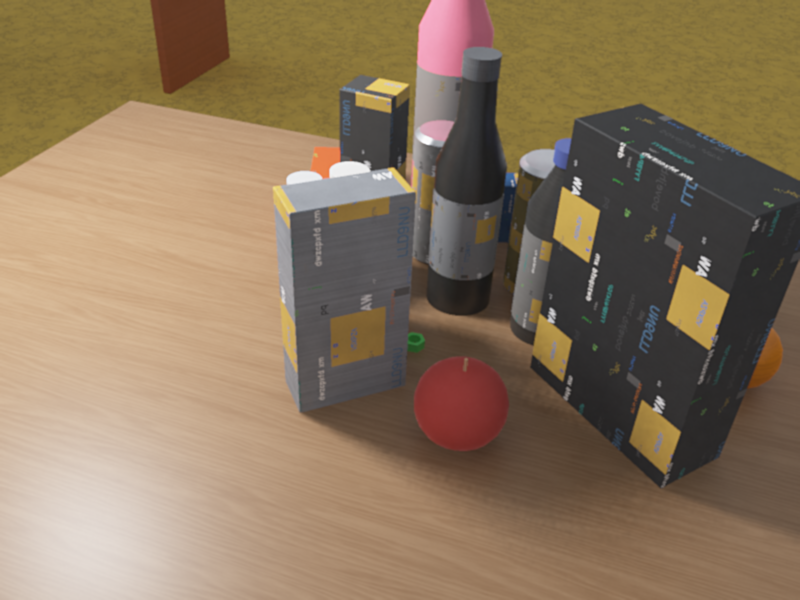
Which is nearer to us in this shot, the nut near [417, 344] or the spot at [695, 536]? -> For the nut near [417, 344] versus the spot at [695, 536], closer to the camera is the spot at [695, 536].
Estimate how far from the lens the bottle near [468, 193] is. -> From the lens, the bottle near [468, 193] is about 640 mm away.
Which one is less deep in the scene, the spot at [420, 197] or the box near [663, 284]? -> Of the spot at [420, 197] and the box near [663, 284], the lower depth value goes to the box near [663, 284].
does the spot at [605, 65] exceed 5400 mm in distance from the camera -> No
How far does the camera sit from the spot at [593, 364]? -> From where the picture was taken, the spot at [593, 364] is about 584 mm away.
